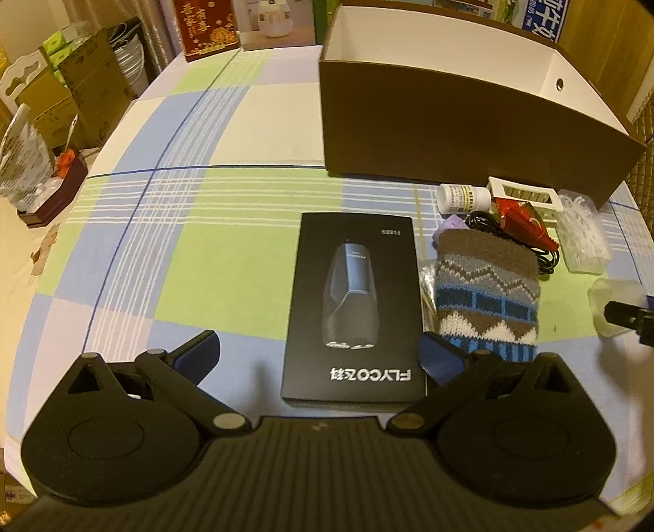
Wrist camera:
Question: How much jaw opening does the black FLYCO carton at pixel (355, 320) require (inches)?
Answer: roughly 3.0 in

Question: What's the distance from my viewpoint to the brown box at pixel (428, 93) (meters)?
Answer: roughly 0.192 m

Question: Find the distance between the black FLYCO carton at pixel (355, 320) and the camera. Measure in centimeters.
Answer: roughly 17.0 cm

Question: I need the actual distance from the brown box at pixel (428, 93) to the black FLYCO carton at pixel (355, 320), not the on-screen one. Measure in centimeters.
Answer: roughly 17.1 cm

